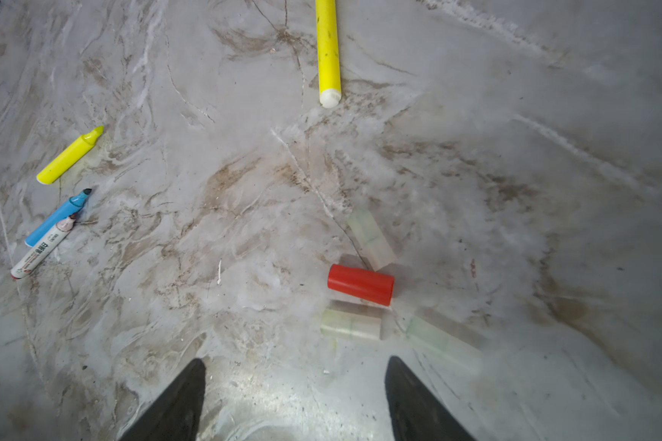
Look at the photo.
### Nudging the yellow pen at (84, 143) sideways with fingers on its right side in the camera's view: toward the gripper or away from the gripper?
away from the gripper

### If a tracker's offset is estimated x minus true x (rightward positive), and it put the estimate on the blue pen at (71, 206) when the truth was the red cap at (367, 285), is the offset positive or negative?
negative

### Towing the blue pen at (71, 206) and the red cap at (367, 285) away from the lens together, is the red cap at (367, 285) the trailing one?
yes

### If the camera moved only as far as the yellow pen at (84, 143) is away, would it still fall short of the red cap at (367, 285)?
no

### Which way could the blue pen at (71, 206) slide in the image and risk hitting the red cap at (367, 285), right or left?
right

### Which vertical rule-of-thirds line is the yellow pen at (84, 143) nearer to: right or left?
left

